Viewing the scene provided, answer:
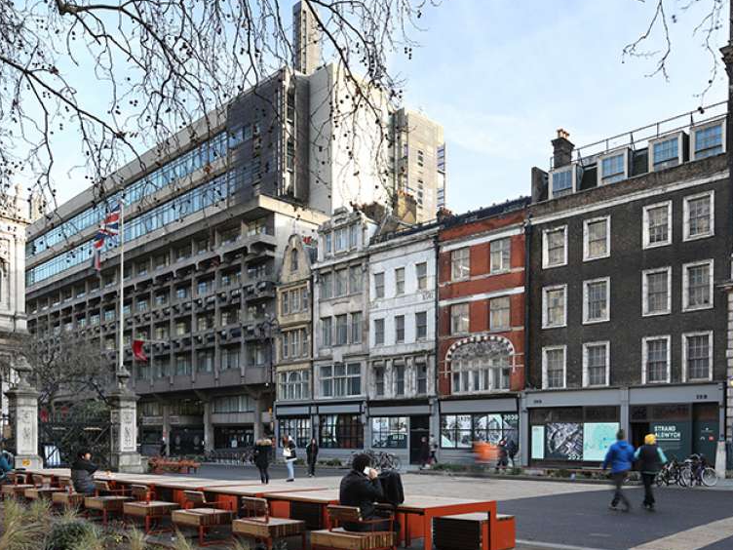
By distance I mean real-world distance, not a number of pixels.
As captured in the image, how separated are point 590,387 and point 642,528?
73.4ft

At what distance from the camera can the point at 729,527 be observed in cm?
1478

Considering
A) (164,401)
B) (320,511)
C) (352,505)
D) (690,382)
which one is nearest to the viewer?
(352,505)

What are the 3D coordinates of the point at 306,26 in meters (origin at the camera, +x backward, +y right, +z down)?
(-9.67, -0.73, -3.01)

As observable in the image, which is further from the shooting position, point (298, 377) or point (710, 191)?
point (298, 377)

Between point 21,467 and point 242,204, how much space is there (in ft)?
106

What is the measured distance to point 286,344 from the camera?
55.4 meters

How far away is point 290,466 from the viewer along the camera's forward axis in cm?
2935

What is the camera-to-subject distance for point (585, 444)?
36.5 metres

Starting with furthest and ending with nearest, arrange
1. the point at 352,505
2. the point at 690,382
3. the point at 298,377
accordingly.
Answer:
the point at 298,377, the point at 690,382, the point at 352,505

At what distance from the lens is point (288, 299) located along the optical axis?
5540 centimetres

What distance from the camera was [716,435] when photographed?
31.9 m

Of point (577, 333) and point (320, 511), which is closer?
point (320, 511)

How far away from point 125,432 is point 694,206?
2529 cm

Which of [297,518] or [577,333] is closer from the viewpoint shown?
[297,518]

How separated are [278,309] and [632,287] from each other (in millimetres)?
27304

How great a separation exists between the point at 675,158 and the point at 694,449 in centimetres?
1274

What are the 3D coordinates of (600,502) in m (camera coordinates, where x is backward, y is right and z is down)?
(-20.07, 5.93, 5.75)

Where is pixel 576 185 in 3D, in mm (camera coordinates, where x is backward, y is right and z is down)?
(-38988, 10325, -4384)

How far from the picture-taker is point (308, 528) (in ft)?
43.5

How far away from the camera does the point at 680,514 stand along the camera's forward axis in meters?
17.1

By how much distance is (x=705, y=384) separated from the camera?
1273 inches

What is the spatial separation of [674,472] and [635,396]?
8513 millimetres
